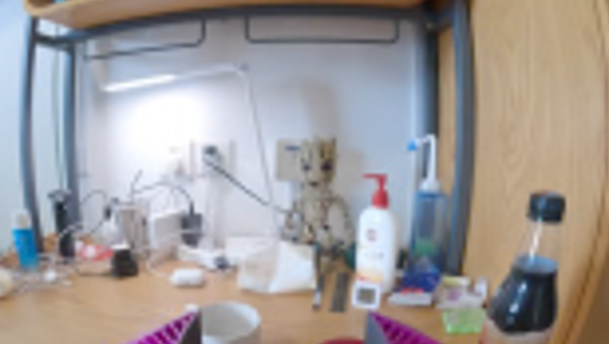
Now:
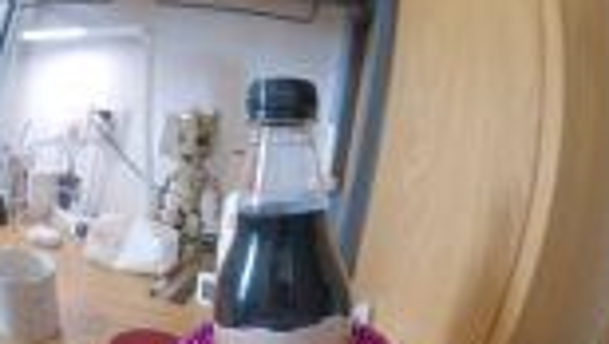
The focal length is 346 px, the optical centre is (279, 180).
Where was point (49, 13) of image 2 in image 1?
[124, 61]
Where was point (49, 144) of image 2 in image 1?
[158, 186]
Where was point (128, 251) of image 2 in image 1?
[280, 275]
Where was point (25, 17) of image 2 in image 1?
[93, 68]
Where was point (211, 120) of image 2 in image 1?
[330, 147]
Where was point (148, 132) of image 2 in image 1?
[257, 160]
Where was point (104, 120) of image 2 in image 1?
[211, 155]
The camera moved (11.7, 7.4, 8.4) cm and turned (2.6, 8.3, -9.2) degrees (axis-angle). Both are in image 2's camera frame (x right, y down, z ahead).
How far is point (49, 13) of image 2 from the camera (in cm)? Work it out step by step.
In image 1: (124, 61)
Lens distortion: too large to triangulate
Estimated depth ≈ 63.9 cm
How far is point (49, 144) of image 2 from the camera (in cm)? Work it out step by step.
In image 1: (158, 186)
Lens distortion: too large to triangulate
Estimated depth ≈ 67.0 cm
